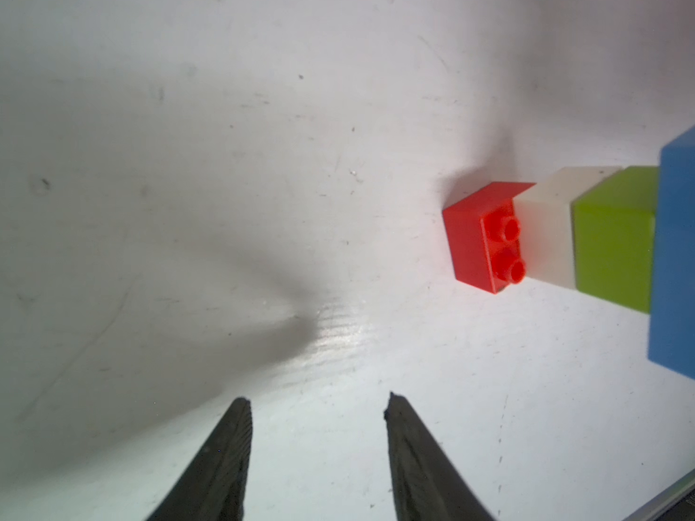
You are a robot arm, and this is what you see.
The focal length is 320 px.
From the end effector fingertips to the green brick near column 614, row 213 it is 98mm.
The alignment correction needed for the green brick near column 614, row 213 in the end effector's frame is 80mm to the right and 54mm up.
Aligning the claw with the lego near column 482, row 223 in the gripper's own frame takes 56mm to the right and 41mm up.
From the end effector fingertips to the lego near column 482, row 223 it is 79mm.
